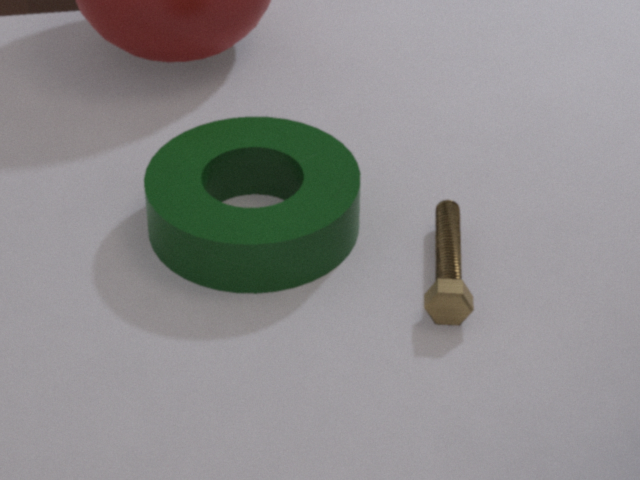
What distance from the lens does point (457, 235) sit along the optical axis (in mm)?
421

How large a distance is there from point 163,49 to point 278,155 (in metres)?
0.08

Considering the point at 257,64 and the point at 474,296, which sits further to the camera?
the point at 257,64

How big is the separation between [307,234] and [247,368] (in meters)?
0.04

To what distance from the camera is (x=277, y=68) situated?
0.51m

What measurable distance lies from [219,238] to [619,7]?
0.752ft

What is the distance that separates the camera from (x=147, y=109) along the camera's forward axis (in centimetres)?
49.1

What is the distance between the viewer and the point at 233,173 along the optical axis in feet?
1.46

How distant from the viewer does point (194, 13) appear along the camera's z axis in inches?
18.74

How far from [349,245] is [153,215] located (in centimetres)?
6.1

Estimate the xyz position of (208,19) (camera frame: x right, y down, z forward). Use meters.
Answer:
(-0.039, -0.077, 0.479)

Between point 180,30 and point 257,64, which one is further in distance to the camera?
point 257,64

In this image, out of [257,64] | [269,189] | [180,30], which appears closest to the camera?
[269,189]

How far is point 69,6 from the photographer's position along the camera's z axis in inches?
69.50

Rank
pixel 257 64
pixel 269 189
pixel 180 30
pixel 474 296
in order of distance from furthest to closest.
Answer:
pixel 257 64
pixel 180 30
pixel 269 189
pixel 474 296

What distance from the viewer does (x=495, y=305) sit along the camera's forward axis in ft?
1.34

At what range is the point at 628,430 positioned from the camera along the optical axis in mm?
370

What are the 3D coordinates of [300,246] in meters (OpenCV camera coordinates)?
(-0.006, 0.002, 0.406)

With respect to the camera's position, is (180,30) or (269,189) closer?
(269,189)

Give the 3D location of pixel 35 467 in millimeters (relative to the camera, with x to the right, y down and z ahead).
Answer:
(-74, 59, 358)

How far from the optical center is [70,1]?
1.76 metres

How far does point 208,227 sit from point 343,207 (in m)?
0.04

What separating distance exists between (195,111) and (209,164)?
0.06 meters
